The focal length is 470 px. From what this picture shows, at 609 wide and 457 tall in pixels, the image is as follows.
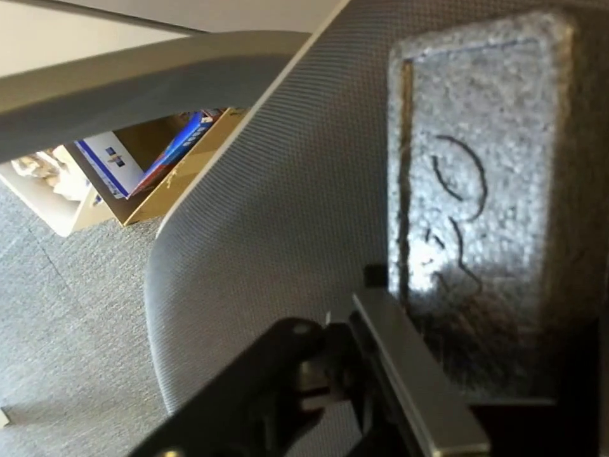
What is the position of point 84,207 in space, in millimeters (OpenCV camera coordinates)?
(-482, -47, 1071)

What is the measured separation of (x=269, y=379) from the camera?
0.315 feet

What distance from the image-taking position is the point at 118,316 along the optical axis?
130.5 cm

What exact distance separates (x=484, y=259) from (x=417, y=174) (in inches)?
1.00

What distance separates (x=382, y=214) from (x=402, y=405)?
0.078m

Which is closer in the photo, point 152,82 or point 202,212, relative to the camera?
point 152,82

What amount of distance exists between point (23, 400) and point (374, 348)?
71.91 inches

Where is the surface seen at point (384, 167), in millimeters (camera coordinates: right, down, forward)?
(26, -20, 151)

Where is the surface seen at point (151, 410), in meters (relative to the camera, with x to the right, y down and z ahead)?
(-0.423, 0.510, 1.340)

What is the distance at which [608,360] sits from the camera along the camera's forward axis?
89mm

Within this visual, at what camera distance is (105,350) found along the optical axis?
135.9 cm

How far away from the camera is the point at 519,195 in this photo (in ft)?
0.303

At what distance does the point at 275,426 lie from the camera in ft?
0.276

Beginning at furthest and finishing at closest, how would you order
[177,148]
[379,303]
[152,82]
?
[177,148]
[152,82]
[379,303]

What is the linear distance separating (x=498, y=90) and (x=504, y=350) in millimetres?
56

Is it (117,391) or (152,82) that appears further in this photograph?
(117,391)

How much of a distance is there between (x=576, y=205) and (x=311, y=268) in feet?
0.332

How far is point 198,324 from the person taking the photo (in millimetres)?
207

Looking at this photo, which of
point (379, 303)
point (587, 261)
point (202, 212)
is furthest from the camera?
point (202, 212)

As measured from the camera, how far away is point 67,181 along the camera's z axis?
112.3 cm

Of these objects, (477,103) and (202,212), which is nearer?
(477,103)

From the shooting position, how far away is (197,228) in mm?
193
